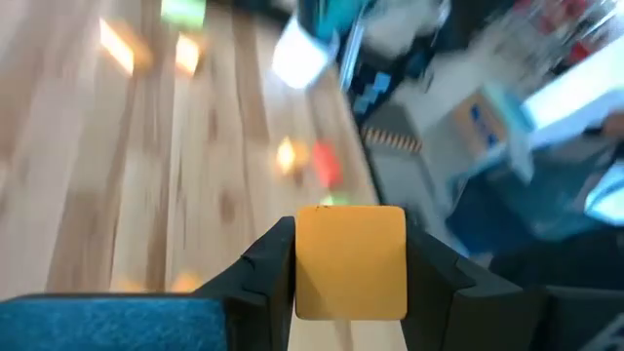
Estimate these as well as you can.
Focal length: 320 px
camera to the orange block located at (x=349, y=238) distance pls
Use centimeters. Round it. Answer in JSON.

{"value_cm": 8}

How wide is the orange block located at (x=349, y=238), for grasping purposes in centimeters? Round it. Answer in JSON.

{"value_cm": 3}

